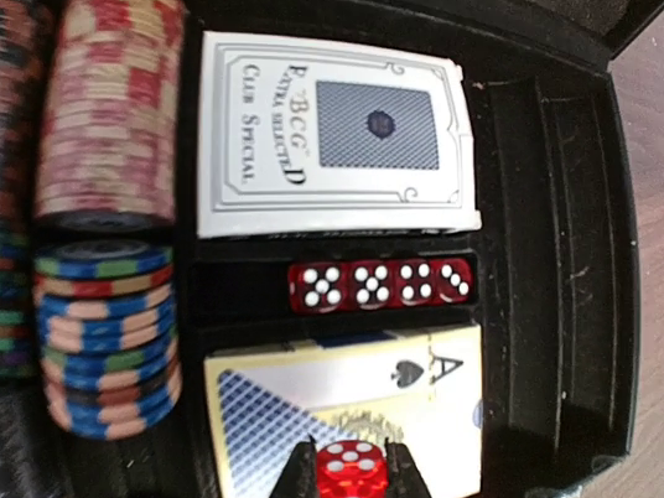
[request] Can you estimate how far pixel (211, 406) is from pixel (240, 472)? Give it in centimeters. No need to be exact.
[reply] 2 centimetres
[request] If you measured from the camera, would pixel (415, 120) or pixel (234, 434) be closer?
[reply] pixel (234, 434)
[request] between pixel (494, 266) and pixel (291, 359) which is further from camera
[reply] pixel (494, 266)
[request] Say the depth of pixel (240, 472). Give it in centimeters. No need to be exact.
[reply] 11 centimetres
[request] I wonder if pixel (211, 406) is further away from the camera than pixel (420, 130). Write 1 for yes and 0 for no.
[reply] 0
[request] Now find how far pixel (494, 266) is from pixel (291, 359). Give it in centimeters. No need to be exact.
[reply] 10 centimetres
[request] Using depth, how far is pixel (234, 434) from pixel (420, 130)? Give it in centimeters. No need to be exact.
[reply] 11 centimetres
